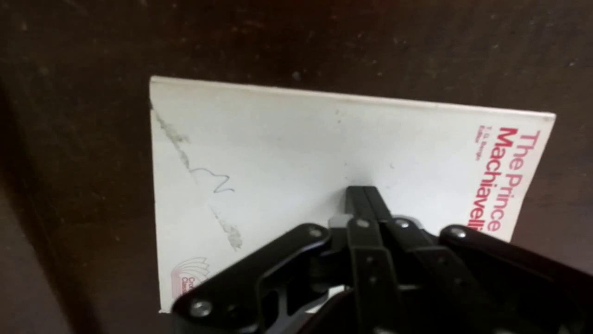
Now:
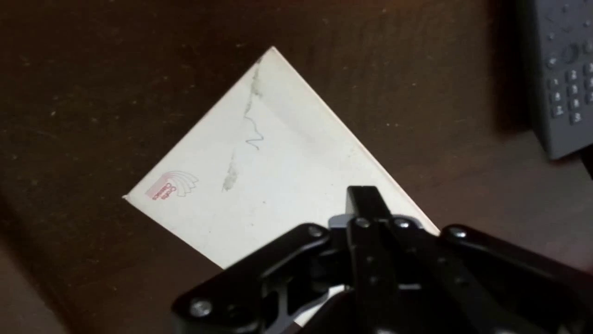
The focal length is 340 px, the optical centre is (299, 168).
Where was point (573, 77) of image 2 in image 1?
out of view
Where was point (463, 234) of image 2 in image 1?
on the gripper
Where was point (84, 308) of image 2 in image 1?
[73, 252]
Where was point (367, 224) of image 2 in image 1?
on the gripper
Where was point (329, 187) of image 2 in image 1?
[416, 175]
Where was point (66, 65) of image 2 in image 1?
out of view
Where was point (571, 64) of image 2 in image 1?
out of view
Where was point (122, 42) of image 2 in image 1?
out of view
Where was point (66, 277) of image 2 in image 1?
[59, 207]
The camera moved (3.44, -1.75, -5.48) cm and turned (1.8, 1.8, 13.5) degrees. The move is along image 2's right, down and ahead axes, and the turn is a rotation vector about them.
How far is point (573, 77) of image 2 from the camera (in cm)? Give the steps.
Match in image 1: out of view, so can't triangulate
Depth by eye ≈ 21.6 cm
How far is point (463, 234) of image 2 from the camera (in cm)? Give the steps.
Match in image 1: it moves with the camera, so can't triangulate
Depth by eye ≈ 11.8 cm
